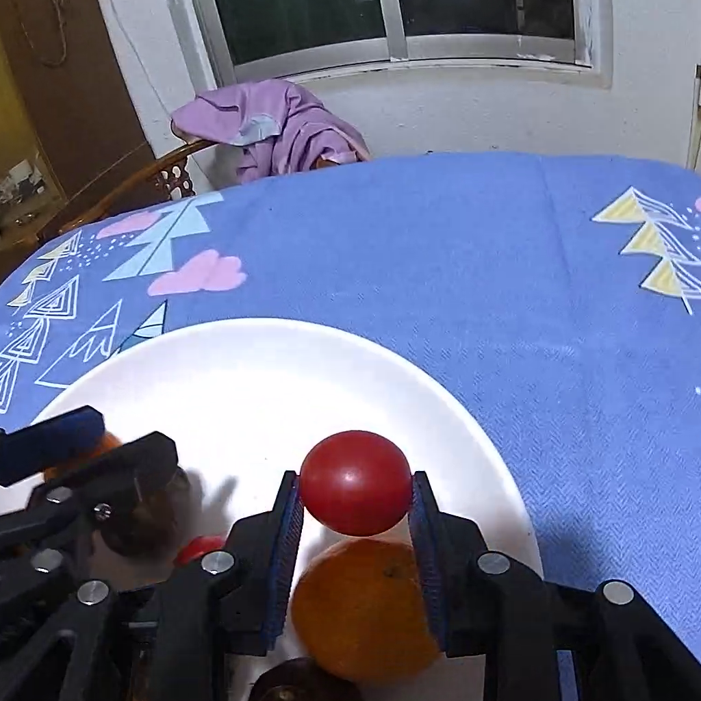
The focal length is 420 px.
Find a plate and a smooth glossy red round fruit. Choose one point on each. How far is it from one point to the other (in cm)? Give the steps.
Plate: at (244, 393), depth ≈ 19.7 cm
Smooth glossy red round fruit: at (354, 477), depth ≈ 10.6 cm
Gap in the image plane ≈ 5.6 cm
Depth gap = 19.7 - 10.6 = 9.1 cm
Straight-line distance = √(gap in the image plane² + depth gap²) = √(5.6² + 9.1²) = 10.7 cm
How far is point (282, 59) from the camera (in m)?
0.992
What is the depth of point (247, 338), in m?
0.198
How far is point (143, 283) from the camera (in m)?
0.311
